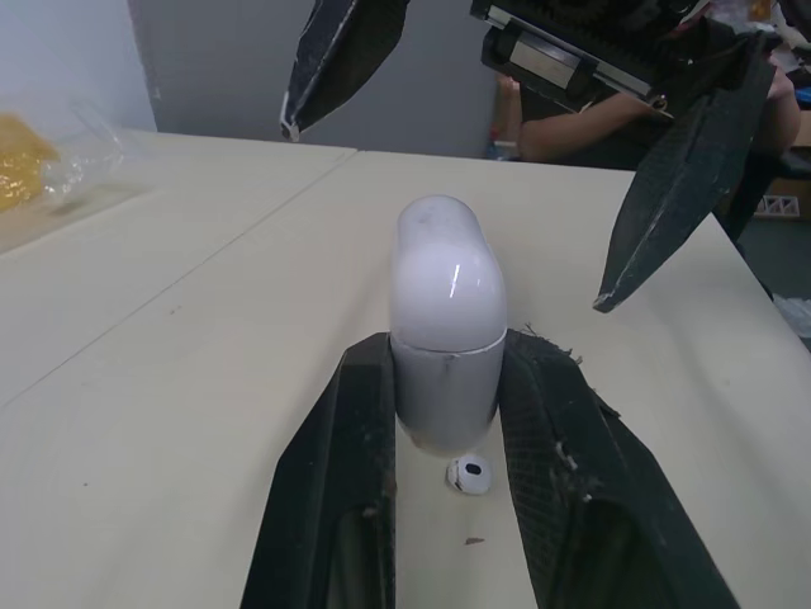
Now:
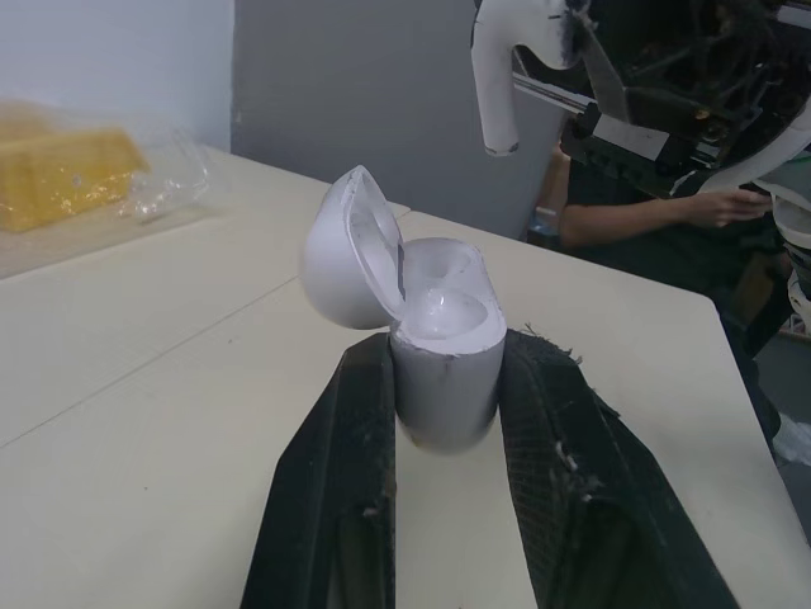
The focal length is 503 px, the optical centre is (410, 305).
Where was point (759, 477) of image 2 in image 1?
[772, 340]
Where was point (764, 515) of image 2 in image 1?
[785, 376]
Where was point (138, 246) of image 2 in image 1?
[57, 236]
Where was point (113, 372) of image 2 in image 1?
[35, 368]
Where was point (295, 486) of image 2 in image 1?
on the gripper
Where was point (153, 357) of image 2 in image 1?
[83, 343]
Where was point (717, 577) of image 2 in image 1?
on the gripper
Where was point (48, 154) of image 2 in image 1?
out of view
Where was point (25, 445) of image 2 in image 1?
out of view
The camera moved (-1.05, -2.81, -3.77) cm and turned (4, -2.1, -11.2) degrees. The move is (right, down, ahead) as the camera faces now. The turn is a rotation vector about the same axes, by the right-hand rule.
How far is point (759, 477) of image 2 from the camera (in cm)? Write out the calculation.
In image 1: (772, 340)
Lens distortion: small
Corrected for the turn = (772, 340) rotated by (-4, 2.1, 11.2) degrees = (788, 451)
Parallax in x = 788 - 759 = 29 px
Pixels from centre = 788 - 410 = 378 px
Depth = (focal length * move right - pixels from centre * move ahead) / parallax = (503 * (-1.05) - 378 * (-3.77)) / 29 = (-528.15 - (-1425.06)) / 29 = 896.91 / 29 = 30.9 cm
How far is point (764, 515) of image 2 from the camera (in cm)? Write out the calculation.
In image 1: (785, 376)
Lens distortion: small
Corrected for the turn = (785, 376) rotated by (-4, 2.1, 11.2) degrees = (796, 492)
Parallax in x = 796 - 764 = 32 px
Pixels from centre = 796 - 410 = 386 px
Depth = (focal length * move right - pixels from centre * move ahead) / parallax = (503 * (-1.05) - 386 * (-3.77)) / 32 = (-528.15 - (-1455.22)) / 32 = 927.07 / 32 = 29.0 cm
